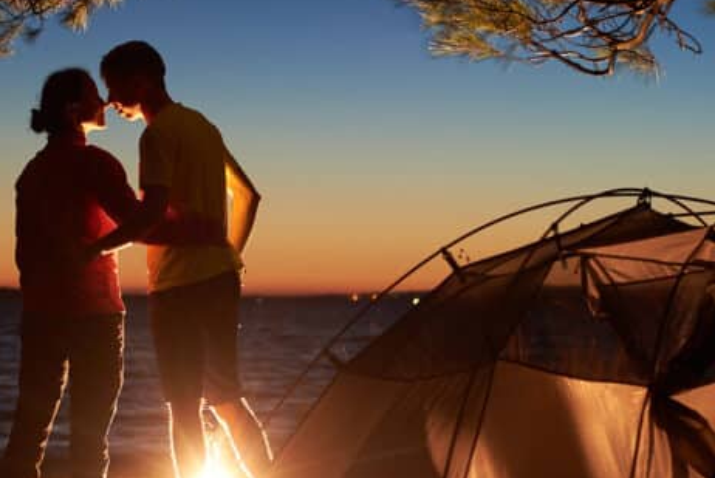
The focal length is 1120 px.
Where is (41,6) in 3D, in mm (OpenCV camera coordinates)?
(-1447, -1061, 5059)

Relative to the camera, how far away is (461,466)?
13.5ft

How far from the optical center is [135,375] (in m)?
35.1

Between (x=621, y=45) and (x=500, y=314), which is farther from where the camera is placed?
(x=621, y=45)

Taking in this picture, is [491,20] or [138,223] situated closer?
[138,223]

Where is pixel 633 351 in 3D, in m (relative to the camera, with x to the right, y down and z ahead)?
(1.11, 0.46, 4.57)

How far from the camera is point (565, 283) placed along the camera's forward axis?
15.6 ft

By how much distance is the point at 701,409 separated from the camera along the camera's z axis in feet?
16.6

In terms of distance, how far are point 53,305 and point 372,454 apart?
57.6 inches

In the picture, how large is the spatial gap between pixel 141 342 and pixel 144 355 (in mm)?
11086

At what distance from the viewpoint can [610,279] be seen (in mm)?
4788

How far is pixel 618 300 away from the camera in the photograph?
468 centimetres

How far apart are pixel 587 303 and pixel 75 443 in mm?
2242

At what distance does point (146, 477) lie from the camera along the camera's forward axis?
11038mm

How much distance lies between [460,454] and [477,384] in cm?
28

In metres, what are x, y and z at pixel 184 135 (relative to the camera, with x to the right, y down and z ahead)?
(-0.70, -0.42, 4.50)

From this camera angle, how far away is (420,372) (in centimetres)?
462

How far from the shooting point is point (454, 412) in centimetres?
434

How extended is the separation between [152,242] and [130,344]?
50.1m

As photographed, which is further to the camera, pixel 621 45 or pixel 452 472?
pixel 621 45

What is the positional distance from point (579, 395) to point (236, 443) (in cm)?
142
